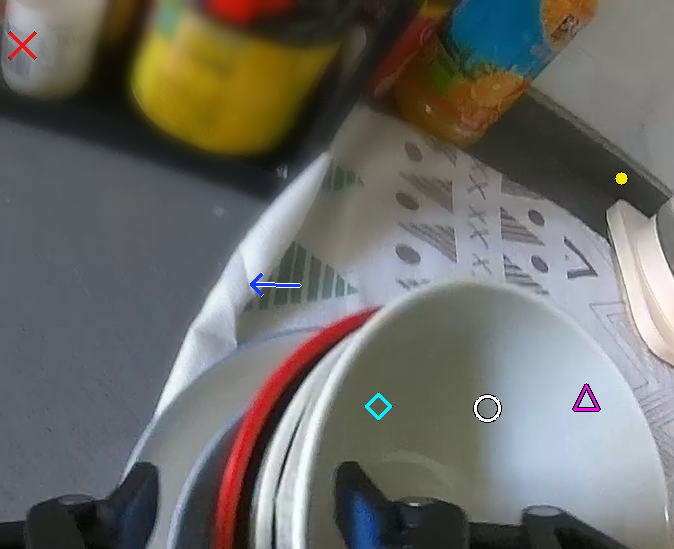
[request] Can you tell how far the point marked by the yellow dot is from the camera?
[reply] about 55.9 centimeters
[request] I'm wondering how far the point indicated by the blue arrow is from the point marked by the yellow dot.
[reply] about 46.3 centimeters
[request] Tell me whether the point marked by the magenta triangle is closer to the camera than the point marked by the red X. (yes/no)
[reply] yes
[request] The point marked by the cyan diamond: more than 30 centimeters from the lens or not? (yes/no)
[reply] no
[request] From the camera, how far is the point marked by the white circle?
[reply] about 20.2 centimeters
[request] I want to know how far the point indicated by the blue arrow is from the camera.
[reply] about 27.6 centimeters
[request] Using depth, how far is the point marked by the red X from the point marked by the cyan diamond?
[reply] about 26.0 centimeters
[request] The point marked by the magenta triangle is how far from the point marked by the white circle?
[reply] about 3.7 centimeters
